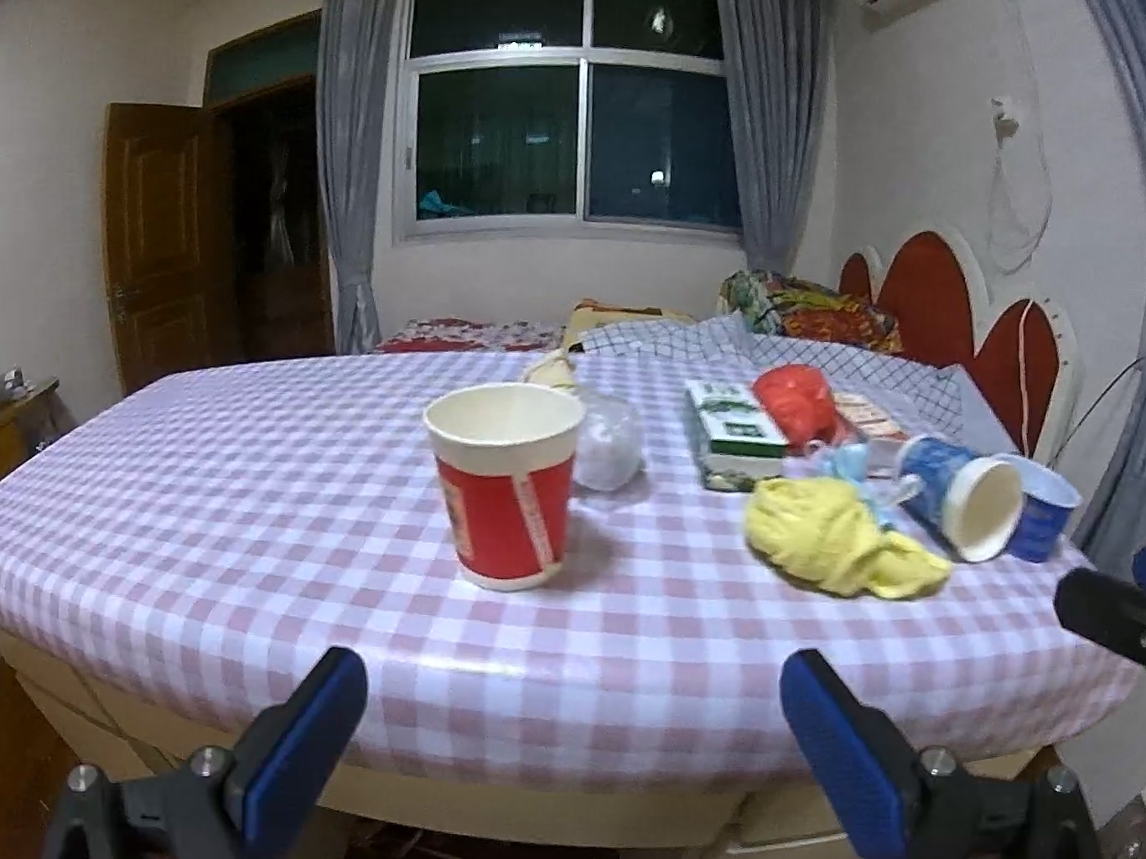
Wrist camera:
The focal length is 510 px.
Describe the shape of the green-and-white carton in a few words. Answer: A flat rectangular box
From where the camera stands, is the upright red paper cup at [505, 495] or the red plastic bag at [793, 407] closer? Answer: The nearer one is the upright red paper cup.
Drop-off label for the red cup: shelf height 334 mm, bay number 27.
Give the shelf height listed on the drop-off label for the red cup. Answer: The shelf height listed is 334 mm.
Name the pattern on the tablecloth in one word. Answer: Checkered
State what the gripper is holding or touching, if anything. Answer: The gripper is open and isn't holding or touching anything.
